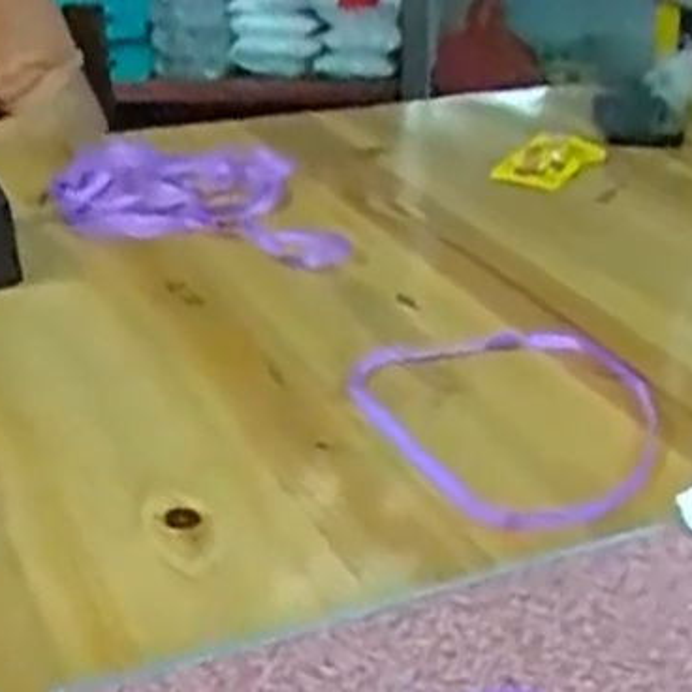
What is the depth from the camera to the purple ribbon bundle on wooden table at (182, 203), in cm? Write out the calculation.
Edges: (48, 197), (351, 245)
Real span across the view ≈ 26.3 cm
Apparent span = √((351 - 48)² + (245 - 197)²) = 307 px
Focal length ≈ 1270 px
Distance = focal length × real span / apparent span = 1270 × 26.3 / 307 = 108.8 cm
